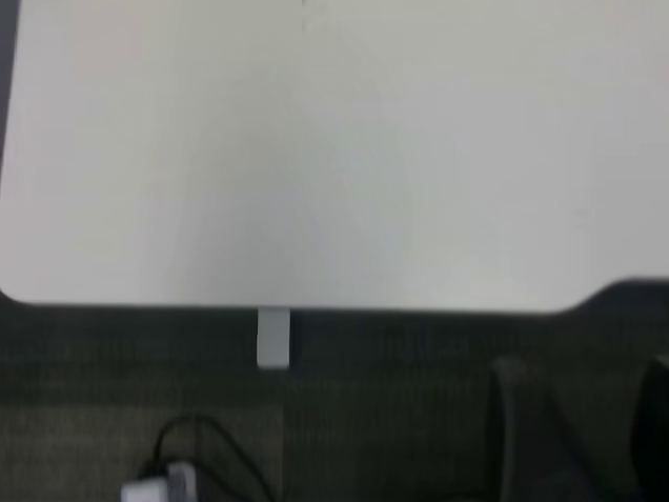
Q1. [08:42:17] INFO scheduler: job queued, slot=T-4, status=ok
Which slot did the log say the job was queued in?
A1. The log gives the slot as T-4.

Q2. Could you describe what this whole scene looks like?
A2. A large, smooth white surface, probably a tabletop, fills the upper part of the view, with a short pale piece sticking out below its edge. Underneath is a dark grey-green floor, with a looping black cable and a whitish object at the lower left. Blurry dark shapes, likely part of the gripper, poke in at the lower right.

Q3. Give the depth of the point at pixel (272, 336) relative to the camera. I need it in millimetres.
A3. 1340 mm

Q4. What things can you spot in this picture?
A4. I can see a large white surface, a short pale piece below its edge, a black cable, a whitish object beside it, a dark floor and some blurry dark shapes at the lower right.

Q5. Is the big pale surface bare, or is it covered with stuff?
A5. Almost entirely bare

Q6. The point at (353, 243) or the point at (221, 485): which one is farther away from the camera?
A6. The point at (221, 485)

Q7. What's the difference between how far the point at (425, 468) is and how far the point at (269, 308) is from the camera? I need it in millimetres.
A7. 837 mm

